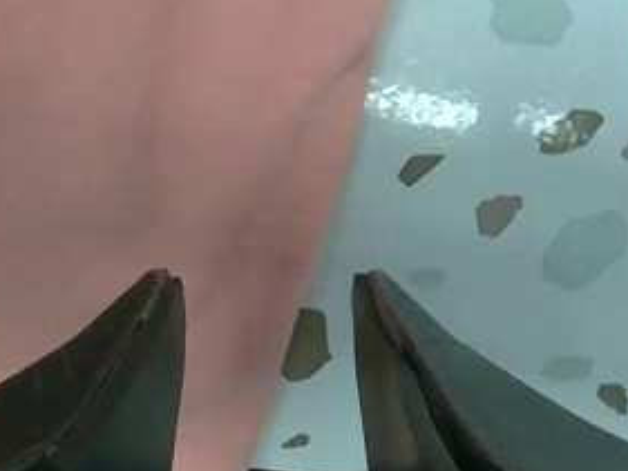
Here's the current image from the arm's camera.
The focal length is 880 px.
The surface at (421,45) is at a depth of 18 cm.
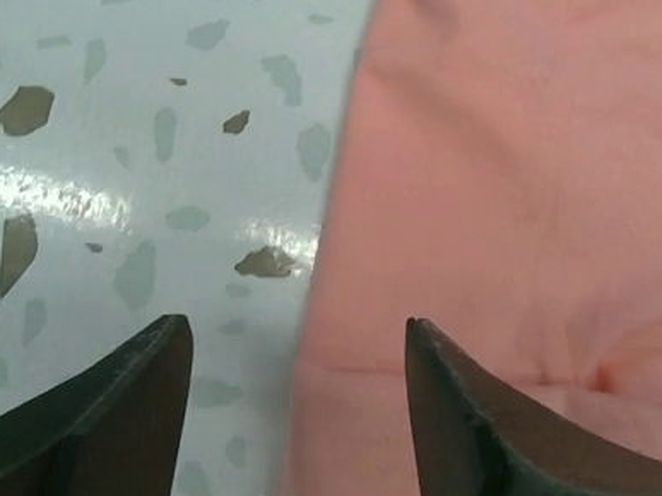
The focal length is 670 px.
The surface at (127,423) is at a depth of 10 cm.
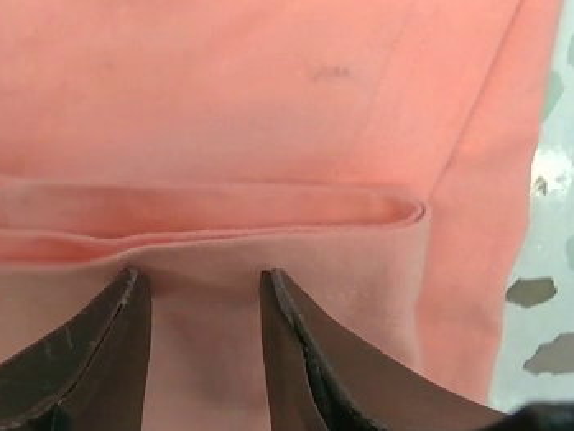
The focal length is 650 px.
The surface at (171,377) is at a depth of 17 cm.
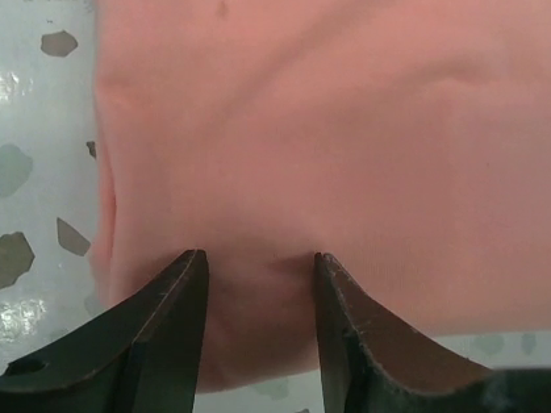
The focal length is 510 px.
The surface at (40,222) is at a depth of 16 cm.
